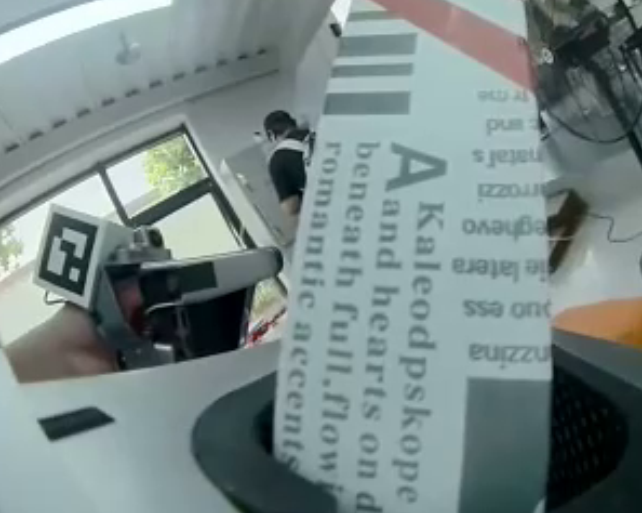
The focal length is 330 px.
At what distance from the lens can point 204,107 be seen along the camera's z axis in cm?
334.8

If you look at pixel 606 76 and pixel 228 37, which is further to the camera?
pixel 228 37

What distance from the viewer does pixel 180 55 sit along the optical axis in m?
2.79

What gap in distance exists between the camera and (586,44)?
0.68 m

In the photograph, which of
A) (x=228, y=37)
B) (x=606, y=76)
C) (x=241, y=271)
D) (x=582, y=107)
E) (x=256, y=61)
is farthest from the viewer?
(x=256, y=61)

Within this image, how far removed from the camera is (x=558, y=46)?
0.74m

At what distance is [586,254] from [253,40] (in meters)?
3.67

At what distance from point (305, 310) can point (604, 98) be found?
130.7cm

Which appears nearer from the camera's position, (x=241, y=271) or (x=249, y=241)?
(x=241, y=271)

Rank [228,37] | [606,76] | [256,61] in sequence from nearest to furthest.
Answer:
[606,76], [228,37], [256,61]

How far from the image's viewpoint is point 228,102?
3429 millimetres

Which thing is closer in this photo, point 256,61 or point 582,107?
point 582,107

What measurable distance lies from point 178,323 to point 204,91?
3.62m

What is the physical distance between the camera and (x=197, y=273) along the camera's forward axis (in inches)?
9.89

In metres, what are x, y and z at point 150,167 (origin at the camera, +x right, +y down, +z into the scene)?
(-1.837, -0.825, 3.428)

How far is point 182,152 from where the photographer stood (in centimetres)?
355.5

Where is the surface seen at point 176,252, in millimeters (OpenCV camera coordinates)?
(-1461, 0, 3457)

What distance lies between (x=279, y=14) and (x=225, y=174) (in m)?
1.71

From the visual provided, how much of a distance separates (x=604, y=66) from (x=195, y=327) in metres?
1.32

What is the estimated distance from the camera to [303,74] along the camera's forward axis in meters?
3.75

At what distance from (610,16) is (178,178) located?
3845mm

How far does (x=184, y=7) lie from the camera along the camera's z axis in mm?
2185

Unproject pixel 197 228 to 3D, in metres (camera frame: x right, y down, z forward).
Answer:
(-1.282, -0.251, 3.543)
